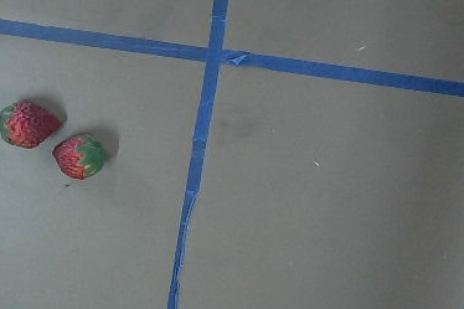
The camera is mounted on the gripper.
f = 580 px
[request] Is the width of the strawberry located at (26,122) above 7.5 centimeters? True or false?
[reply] False
